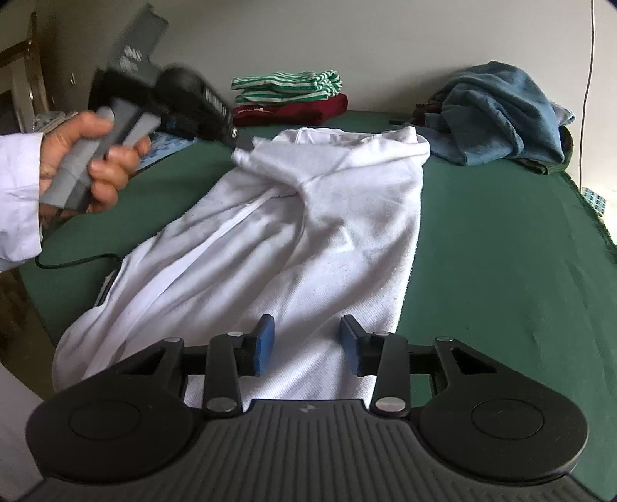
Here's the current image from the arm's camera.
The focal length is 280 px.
what is distance between the point at (341, 302) and the point at (196, 325)
A) 45.8 cm
B) 8.5 cm
C) 26.1 cm
D) 14.9 cm
B) 8.5 cm
How much extra distance from the camera does the point at (135, 277) have compared with the point at (492, 368)?
A) 7.7 cm
B) 14.6 cm
B) 14.6 cm
Depth estimate for the dark green cloth-covered table at (501, 251), please.
A) 20.5 cm
B) 11.3 cm
A) 20.5 cm
